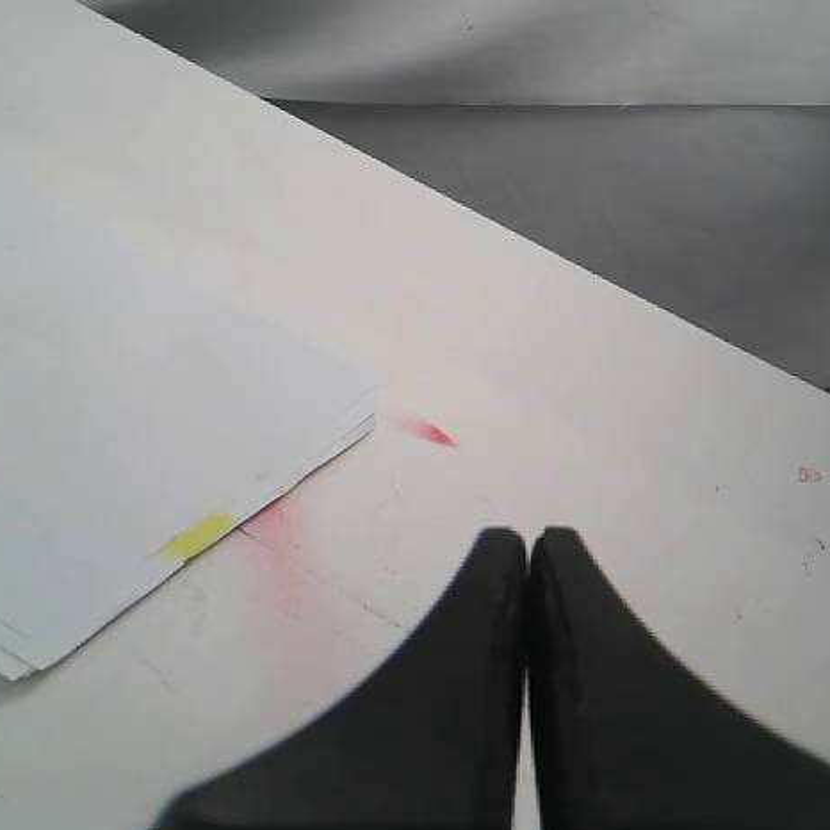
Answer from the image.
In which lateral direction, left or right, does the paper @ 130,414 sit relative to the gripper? left
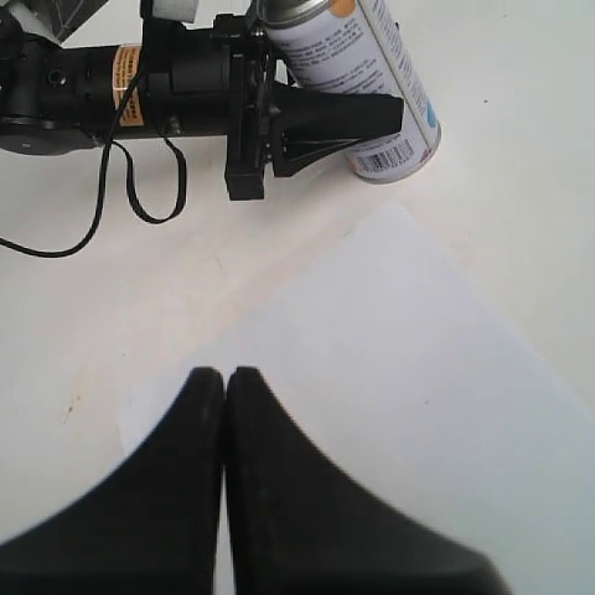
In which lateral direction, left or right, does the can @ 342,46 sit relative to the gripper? right
